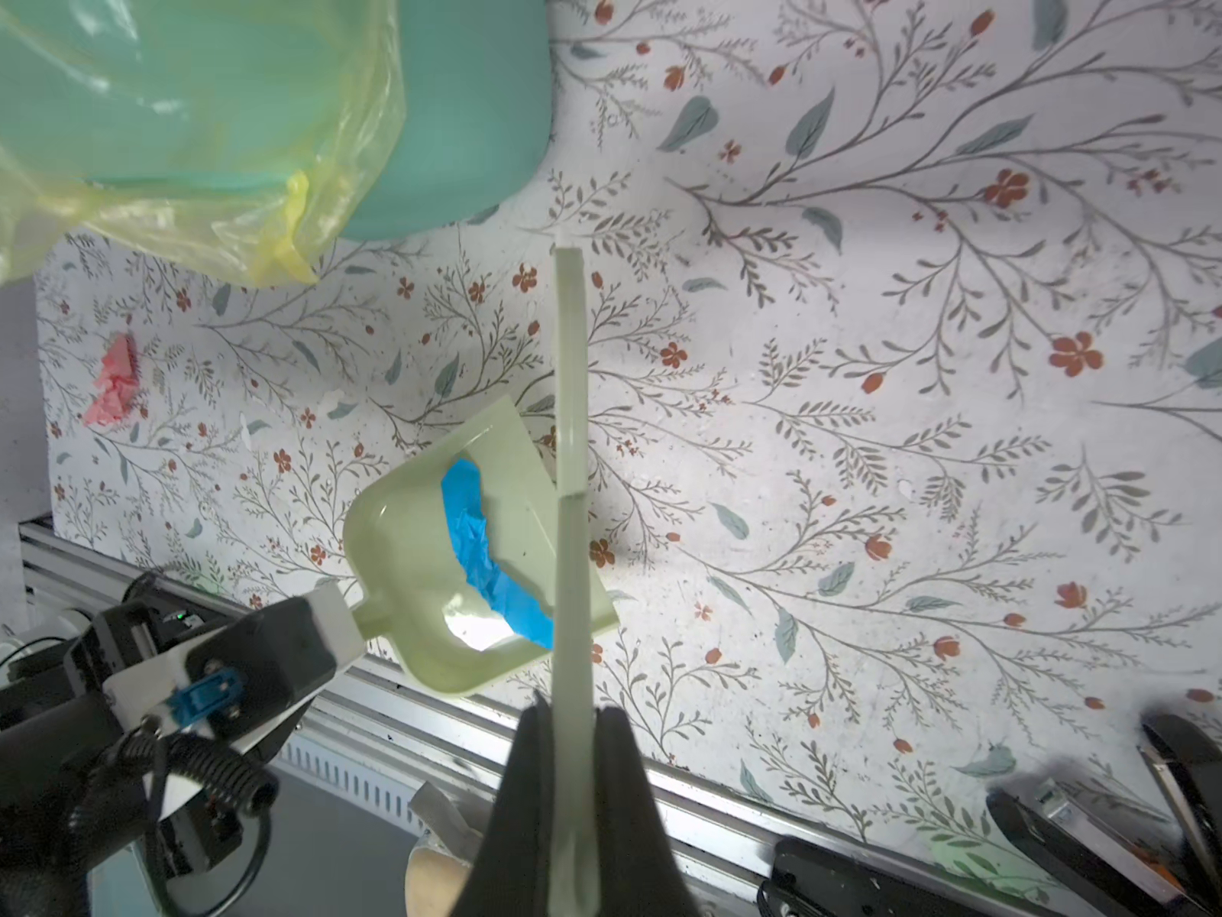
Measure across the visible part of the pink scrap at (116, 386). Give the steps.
Actual size: about 8.3 cm
Opposite edges: (103, 427), (133, 339)
Size in pixels = sqrt((133 - 103)^2 + (427 - 339)^2) = 93 px
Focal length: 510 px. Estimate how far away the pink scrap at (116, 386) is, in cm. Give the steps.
Distance from the camera = focal length * actual size / size in pixels = 510 * 8.3 / 93 = 45.5 cm
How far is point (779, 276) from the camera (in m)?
0.270
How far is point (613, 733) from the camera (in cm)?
8.3
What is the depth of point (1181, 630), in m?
0.227
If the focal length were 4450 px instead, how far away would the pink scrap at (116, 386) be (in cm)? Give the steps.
Distance from the camera = focal length * actual size / size in pixels = 4450 * 8.3 / 93 = 397.2 cm
